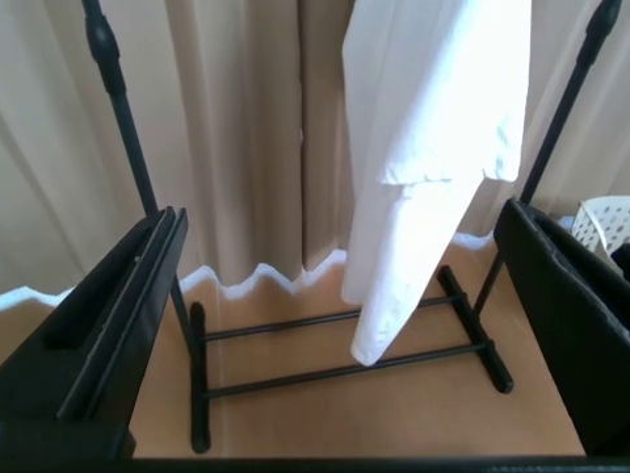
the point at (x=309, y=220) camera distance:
118 cm
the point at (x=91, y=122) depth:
97 cm
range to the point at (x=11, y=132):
94 cm
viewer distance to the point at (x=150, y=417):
102 cm
